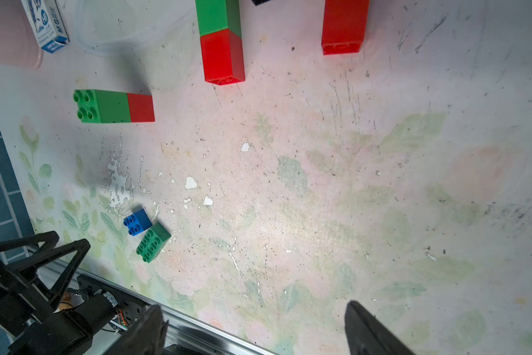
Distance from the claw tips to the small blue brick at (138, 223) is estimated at 308 mm.
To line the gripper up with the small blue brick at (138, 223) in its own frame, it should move 185 mm left and 109 mm down.
